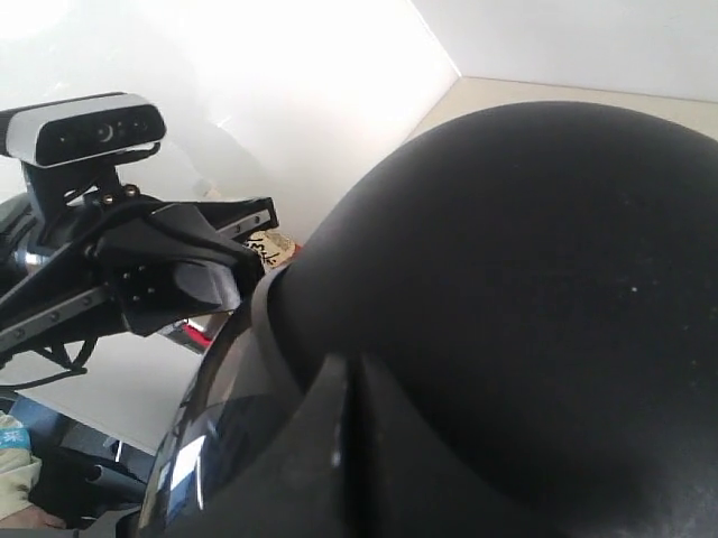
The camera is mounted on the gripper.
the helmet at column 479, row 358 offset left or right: 2.5 cm to the right
